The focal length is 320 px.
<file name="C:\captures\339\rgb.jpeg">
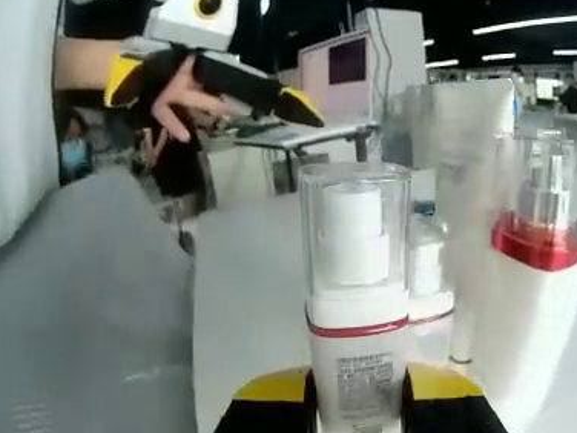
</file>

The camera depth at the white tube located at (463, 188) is 135 millimetres.
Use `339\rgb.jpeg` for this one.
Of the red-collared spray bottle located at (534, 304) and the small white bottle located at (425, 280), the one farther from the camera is the small white bottle.
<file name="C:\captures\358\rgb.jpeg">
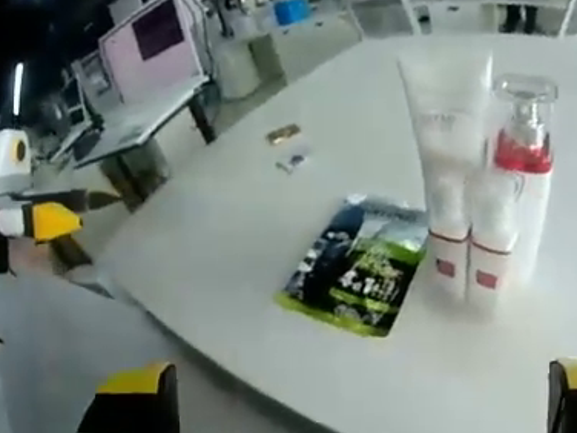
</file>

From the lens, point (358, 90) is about 680 millimetres away.
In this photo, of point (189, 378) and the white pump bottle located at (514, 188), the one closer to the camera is the white pump bottle located at (514, 188).
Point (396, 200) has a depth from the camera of 354 millimetres.
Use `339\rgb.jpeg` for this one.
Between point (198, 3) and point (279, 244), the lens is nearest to point (198, 3).
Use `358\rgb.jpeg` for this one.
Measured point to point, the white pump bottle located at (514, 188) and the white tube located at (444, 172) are 45 millimetres apart.
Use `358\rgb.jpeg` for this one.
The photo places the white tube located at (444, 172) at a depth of 177 millimetres.
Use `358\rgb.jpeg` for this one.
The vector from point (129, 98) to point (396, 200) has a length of 830 millimetres.
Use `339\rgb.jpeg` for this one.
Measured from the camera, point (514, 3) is 3135 millimetres away.
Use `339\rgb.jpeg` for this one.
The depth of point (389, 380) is 86 millimetres.
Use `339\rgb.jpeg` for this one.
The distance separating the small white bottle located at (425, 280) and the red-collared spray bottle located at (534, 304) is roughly 47 millimetres.
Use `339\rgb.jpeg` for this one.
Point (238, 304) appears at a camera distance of 330 millimetres.
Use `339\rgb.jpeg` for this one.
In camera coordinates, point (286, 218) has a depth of 581 millimetres.
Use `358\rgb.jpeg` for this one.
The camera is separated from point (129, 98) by 831 millimetres.
